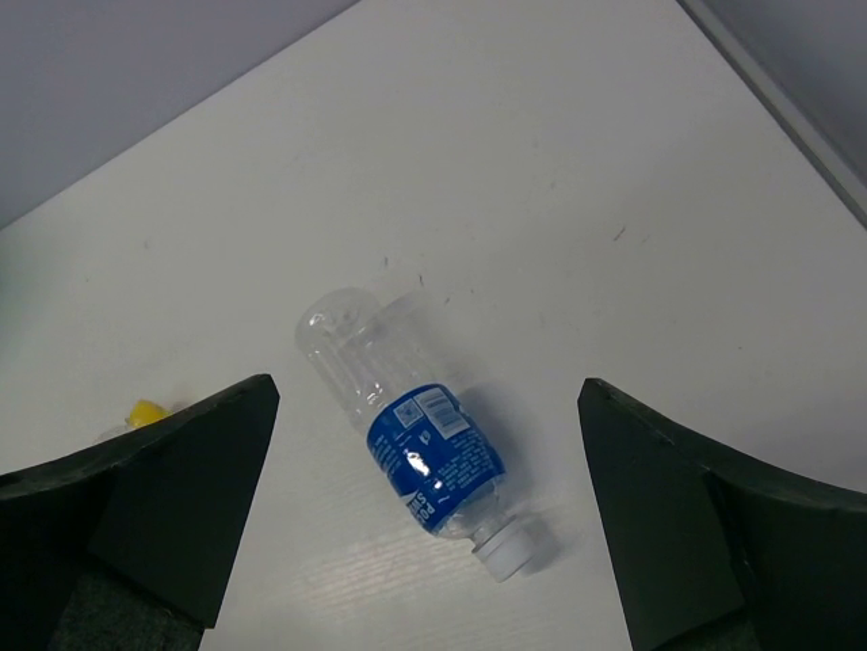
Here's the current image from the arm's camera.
Should a claim that the bottle at (440, 464) takes up more space than the white cap at (507, 549) be corrected? no
Is it false that the bottle at (440, 464) is bigger than the white cap at (507, 549) in real life? no
